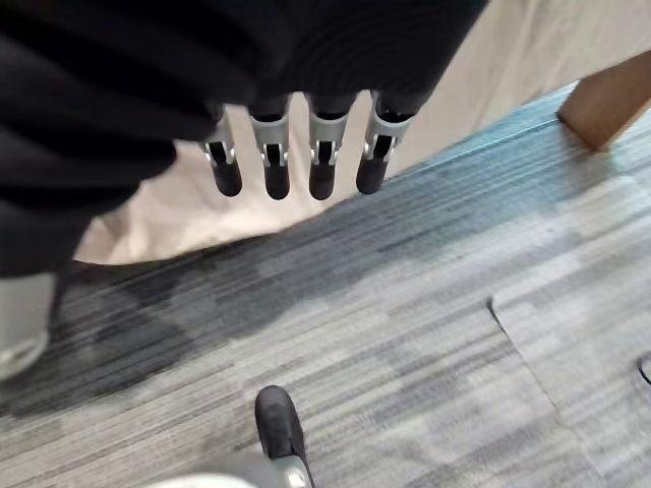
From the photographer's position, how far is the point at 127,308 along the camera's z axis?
61.5cm

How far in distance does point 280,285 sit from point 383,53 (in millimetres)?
581

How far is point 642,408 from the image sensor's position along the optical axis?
21.07 inches

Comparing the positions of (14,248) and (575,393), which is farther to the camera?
(575,393)

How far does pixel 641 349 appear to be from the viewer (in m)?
0.57

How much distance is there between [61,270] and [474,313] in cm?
61.8

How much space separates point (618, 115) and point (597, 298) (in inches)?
16.36

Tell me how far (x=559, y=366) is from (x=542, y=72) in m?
0.48

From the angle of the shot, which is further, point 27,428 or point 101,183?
point 27,428

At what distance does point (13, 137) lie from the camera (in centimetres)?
7.3

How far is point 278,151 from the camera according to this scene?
6.53 inches

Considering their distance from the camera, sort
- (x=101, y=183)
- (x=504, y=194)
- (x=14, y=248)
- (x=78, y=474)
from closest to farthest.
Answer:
(x=101, y=183)
(x=14, y=248)
(x=78, y=474)
(x=504, y=194)

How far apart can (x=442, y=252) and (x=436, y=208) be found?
0.342ft

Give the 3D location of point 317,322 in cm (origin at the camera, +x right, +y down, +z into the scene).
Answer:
(-0.1, 11.6, 60.6)

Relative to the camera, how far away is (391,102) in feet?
0.33

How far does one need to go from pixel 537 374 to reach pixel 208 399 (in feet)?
1.90

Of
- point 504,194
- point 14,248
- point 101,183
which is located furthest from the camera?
point 504,194

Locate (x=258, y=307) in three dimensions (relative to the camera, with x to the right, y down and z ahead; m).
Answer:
(-0.116, 0.088, 0.619)

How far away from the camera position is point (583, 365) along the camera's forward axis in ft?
1.86

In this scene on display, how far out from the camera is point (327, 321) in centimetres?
60.5

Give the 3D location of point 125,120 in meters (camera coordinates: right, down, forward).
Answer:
(-0.046, -0.033, 0.075)

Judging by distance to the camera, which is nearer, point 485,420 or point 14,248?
point 14,248

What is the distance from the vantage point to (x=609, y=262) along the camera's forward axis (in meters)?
0.64
